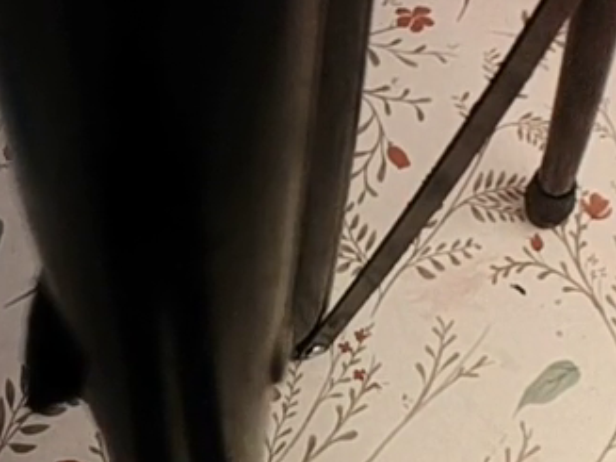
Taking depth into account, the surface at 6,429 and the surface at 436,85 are 207 millimetres apart.
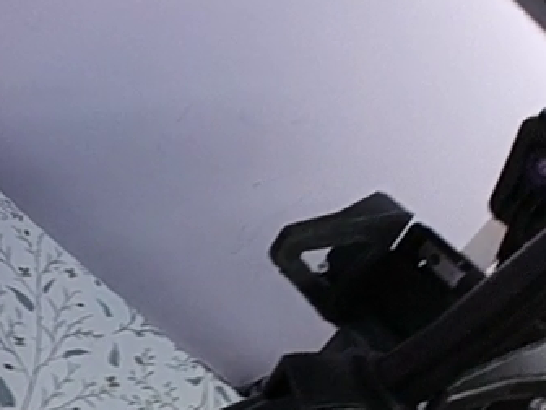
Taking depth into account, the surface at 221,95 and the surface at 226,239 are 166 millimetres apart.
